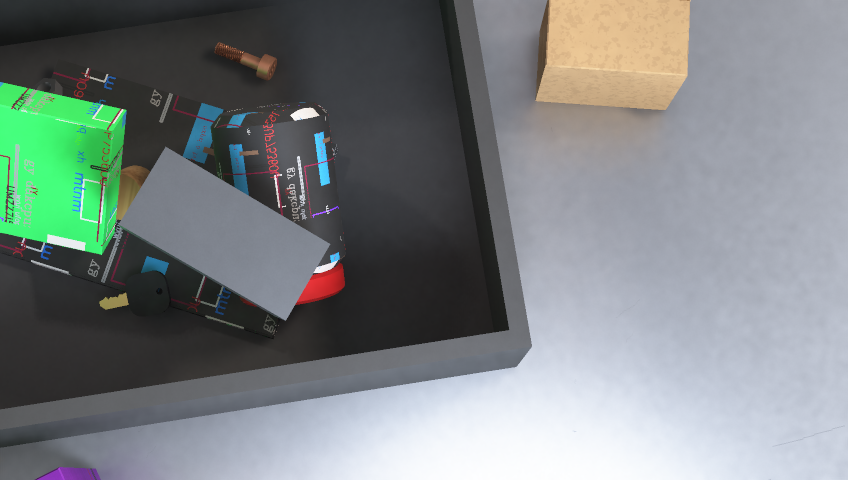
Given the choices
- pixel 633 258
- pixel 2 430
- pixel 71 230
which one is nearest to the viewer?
pixel 2 430

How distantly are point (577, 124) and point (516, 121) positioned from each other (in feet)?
0.125

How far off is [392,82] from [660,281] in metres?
0.207

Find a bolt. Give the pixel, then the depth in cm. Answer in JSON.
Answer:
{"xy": [249, 60], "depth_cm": 81.4}

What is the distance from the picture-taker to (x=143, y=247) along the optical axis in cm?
79.4

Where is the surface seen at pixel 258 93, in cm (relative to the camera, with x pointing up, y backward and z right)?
(9.2, -82.2, -10.4)

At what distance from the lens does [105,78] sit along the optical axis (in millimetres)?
814

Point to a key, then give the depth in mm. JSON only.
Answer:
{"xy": [142, 294], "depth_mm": 785}

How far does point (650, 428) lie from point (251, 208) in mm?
285

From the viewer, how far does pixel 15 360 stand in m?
0.792

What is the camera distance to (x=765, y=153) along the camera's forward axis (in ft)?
2.683

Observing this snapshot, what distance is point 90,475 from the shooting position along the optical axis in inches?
29.99

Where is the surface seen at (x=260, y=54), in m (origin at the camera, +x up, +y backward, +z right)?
(0.117, -0.827, -0.103)

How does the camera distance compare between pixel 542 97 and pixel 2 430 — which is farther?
pixel 542 97

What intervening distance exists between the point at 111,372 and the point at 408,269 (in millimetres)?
190

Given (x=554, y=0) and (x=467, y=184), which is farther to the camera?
(x=467, y=184)

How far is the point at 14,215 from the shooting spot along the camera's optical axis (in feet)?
2.445

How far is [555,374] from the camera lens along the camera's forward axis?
793 mm

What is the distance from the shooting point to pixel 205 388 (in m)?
0.672
